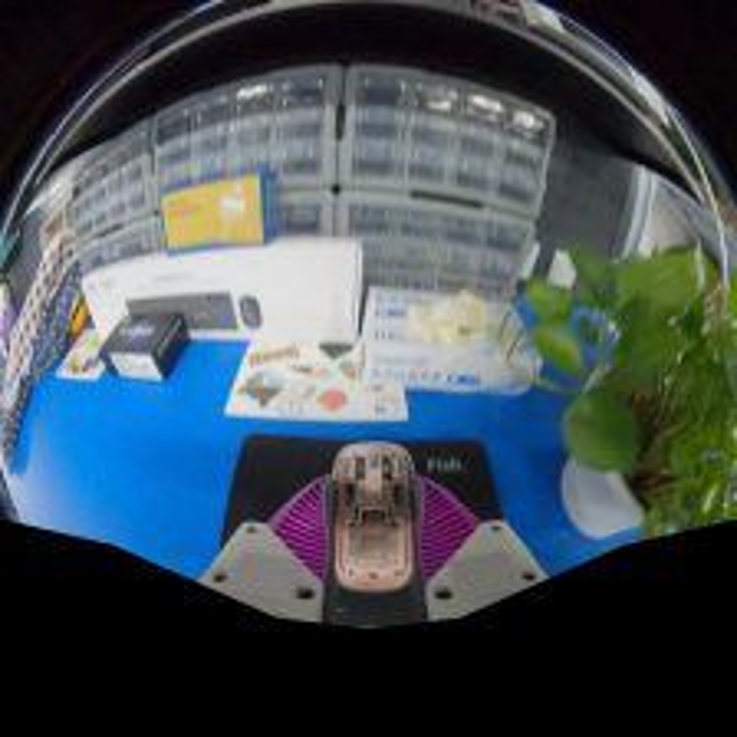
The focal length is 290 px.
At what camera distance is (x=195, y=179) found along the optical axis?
27.9 cm

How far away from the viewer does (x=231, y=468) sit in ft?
0.84

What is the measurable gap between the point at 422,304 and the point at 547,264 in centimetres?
40.4

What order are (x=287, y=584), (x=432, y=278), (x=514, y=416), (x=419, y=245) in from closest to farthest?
1. (x=287, y=584)
2. (x=514, y=416)
3. (x=419, y=245)
4. (x=432, y=278)

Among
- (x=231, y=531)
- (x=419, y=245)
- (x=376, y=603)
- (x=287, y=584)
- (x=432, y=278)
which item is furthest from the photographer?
(x=432, y=278)

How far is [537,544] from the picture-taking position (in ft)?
0.67

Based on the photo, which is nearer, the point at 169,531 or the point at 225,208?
the point at 169,531

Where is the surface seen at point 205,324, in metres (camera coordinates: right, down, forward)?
(-0.242, -0.064, 0.374)

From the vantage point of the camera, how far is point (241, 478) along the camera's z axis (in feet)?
0.81

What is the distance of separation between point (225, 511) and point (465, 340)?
30.9 centimetres

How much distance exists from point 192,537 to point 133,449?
145 mm

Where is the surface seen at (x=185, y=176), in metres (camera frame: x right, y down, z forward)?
(-0.261, -0.273, 0.271)

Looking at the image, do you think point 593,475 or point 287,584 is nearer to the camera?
point 287,584

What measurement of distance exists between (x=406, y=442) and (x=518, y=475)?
0.429 feet

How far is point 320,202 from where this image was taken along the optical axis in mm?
321

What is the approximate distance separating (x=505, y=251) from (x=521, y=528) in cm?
36.5

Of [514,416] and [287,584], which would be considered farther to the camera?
[514,416]

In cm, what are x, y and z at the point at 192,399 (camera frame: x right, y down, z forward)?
(-22.3, 4.1, 31.2)

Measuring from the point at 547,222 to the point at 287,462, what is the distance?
63.8cm

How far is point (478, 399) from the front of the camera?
1.125ft

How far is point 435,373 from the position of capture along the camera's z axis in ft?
1.08

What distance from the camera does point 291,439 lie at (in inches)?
11.25

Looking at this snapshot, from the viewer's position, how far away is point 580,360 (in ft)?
0.50
